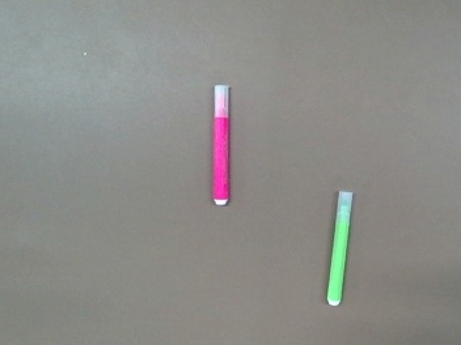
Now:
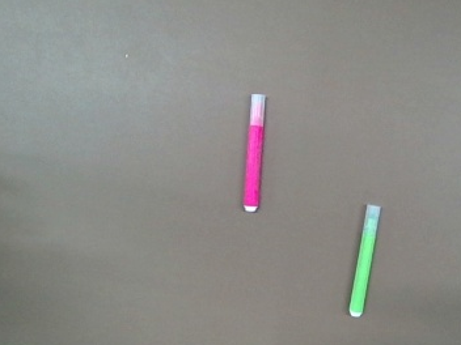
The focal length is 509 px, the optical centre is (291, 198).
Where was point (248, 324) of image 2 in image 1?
[226, 319]
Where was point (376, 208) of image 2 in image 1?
[348, 194]
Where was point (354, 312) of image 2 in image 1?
[332, 301]
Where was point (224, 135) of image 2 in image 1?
[190, 128]
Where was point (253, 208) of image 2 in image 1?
[223, 201]
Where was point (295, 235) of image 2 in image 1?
[268, 226]
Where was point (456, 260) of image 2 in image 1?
[433, 243]
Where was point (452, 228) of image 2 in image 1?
[427, 210]
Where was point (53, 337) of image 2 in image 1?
[31, 343]
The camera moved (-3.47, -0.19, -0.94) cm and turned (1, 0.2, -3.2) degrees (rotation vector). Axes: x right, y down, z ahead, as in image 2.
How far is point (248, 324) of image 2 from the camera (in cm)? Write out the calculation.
Match in image 1: (226, 319)
Lens distortion: small
Corrected for the turn = (226, 319) rotated by (-1, -0.2, 3.2) degrees = (217, 325)
Disparity in x = 217 - 248 = -31 px
Pixels from centre = 217 - 291 = -74 px
Depth = (focal length * move right - pixels from centre * move ahead) / disparity = (509 * (-3.47) - (-74) * (-0.94)) / (-31) = (-1766.23 - 69.56) / (-31) = -1835.79 / (-31) = 59.2 cm
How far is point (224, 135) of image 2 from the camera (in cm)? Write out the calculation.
Match in image 1: (190, 128)
Lens distortion: small
Corrected for the turn = (190, 128) rotated by (-1, -0.2, 3.2) degrees = (192, 131)
Disparity in x = 192 - 224 = -32 px
Pixels from centre = 192 - 291 = -99 px
Depth = (focal length * move right - pixels from centre * move ahead) / disparity = (509 * (-3.47) - (-99) * (-0.94)) / (-32) = (-1766.23 - 93.06) / (-32) = -1859.29 / (-32) = 58.1 cm
